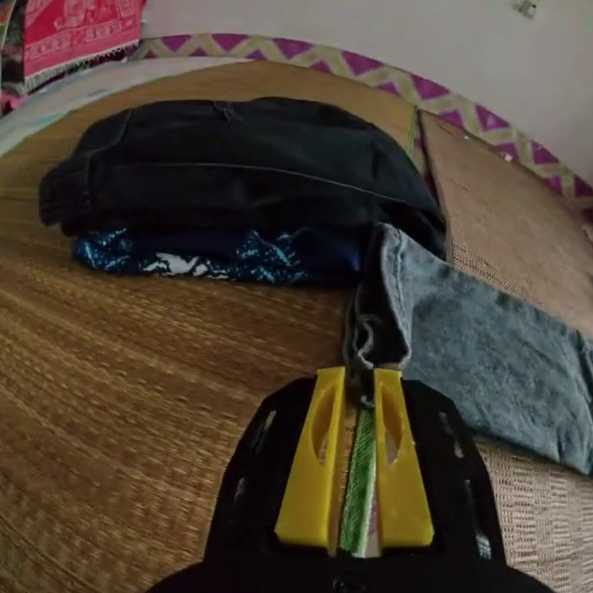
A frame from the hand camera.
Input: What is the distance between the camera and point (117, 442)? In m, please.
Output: 0.160 metres.
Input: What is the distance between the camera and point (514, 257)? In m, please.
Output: 0.463 metres.
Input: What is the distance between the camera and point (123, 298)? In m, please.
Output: 0.238 metres.
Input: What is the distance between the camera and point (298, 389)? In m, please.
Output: 0.103 metres.
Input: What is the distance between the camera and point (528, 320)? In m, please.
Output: 0.321 metres.
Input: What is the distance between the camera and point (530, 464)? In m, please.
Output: 0.188 metres.
